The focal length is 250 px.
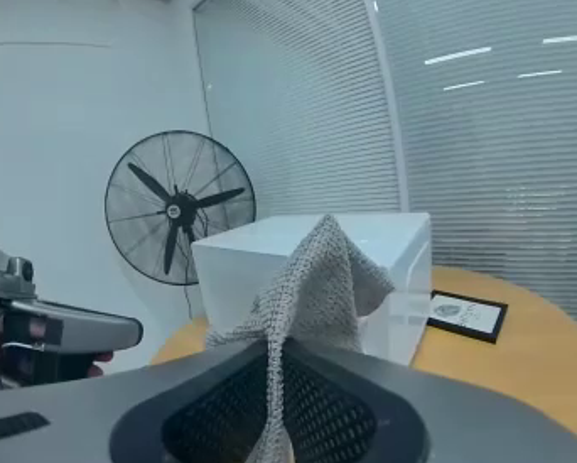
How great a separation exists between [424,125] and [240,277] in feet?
2.618

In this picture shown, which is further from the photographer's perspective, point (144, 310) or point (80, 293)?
point (144, 310)

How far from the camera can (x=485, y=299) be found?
55.5 centimetres

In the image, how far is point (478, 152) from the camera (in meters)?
0.718

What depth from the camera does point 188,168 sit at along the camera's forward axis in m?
1.150

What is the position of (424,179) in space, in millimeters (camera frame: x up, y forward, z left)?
(181, 853, -492)

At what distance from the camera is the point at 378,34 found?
78.2 cm

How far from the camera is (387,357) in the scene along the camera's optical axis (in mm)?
315

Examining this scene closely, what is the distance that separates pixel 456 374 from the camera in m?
0.385

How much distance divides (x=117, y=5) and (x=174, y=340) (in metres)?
1.963

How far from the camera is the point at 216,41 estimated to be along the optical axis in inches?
48.94

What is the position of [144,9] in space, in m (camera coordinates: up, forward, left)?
(1.490, 1.210, 0.960)

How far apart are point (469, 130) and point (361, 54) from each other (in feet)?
1.620

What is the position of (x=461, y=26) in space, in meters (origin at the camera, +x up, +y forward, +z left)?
(0.671, 0.612, -0.589)

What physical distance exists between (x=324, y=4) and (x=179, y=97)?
1.043 meters

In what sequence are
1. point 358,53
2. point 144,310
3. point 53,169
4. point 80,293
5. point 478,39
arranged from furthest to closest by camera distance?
point 144,310, point 80,293, point 53,169, point 358,53, point 478,39

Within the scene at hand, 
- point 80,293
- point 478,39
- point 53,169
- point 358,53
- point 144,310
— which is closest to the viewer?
point 478,39

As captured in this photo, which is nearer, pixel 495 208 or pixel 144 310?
pixel 495 208

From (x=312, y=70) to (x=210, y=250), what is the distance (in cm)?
91.2

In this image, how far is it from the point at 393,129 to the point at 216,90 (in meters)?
1.047

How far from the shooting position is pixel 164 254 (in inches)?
47.21

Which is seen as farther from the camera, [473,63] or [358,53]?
[358,53]

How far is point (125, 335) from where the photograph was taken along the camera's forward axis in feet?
0.564
